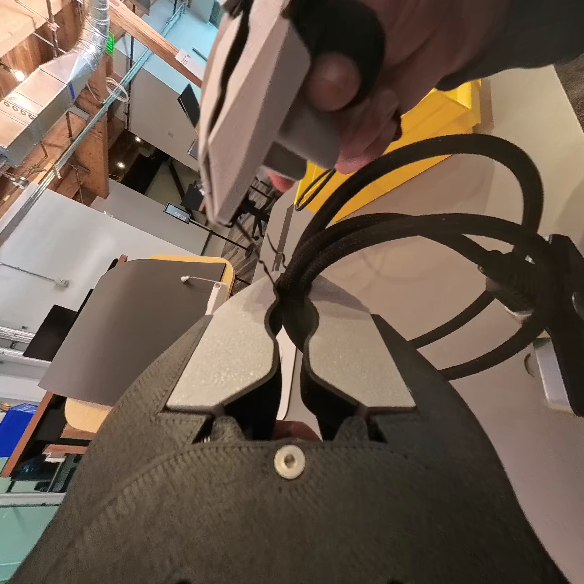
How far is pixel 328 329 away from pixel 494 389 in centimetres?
21.9

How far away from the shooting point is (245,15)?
0.11m

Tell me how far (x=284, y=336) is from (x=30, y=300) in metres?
4.73

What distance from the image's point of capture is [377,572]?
0.04 m

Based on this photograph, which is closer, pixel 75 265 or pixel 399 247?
pixel 399 247

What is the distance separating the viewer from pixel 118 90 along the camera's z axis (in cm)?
435.3

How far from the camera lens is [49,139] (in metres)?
4.05

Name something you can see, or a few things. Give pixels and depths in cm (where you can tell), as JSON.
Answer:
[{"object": "black plug", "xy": [512, 290], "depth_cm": 9.8}, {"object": "thin black tie", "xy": [252, 246]}]

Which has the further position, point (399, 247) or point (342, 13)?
point (399, 247)

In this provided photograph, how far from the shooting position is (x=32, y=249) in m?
3.62

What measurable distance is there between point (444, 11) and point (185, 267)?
0.50m

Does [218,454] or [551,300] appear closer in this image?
[218,454]

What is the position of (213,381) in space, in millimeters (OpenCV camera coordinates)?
(-22, 25, 69)

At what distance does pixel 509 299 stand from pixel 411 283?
22.9 centimetres

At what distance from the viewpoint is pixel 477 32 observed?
0.449 ft

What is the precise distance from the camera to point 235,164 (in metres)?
0.09

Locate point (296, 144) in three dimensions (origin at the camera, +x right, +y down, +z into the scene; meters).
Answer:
(0.002, -0.062, 0.103)

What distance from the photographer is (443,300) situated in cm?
27.9
